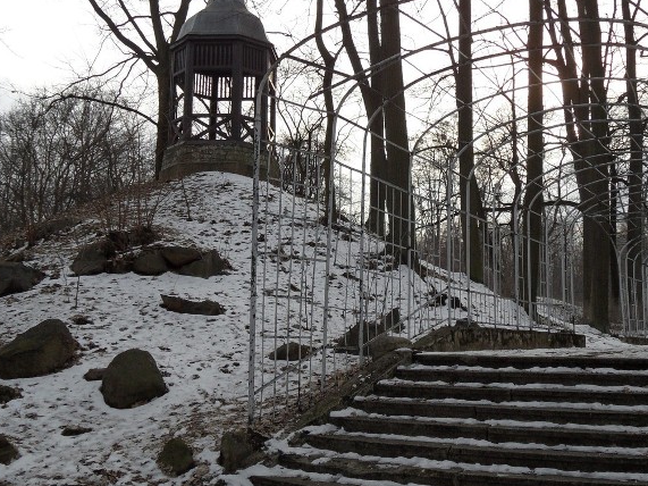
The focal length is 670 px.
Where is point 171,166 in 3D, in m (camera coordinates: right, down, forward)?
(-3.82, -1.94, 17.33)

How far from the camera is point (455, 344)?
298 inches

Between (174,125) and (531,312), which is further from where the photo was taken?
(174,125)

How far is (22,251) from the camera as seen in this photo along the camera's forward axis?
12.3 metres

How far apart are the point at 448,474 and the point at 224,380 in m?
3.86

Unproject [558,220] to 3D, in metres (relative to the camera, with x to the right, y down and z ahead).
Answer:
(4.83, -0.45, 13.49)

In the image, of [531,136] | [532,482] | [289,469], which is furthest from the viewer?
[531,136]

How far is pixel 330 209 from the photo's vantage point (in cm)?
639

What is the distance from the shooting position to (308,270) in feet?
38.9

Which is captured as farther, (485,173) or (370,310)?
(485,173)

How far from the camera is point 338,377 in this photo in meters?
7.07

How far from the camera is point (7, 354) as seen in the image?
797 centimetres

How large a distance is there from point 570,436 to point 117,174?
1353 centimetres

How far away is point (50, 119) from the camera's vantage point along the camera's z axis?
21164 millimetres

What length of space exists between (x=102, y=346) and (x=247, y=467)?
3.79 m

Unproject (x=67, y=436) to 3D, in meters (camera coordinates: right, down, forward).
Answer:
(-2.47, 1.87, 6.72)

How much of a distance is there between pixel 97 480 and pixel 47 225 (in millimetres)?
8118

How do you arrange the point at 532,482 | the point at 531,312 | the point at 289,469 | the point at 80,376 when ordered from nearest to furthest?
the point at 532,482, the point at 289,469, the point at 80,376, the point at 531,312

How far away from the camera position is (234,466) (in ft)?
18.3

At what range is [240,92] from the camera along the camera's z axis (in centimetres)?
1640

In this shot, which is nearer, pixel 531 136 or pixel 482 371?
pixel 482 371

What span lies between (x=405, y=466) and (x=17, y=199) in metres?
14.1

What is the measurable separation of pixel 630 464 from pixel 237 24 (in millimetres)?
14336
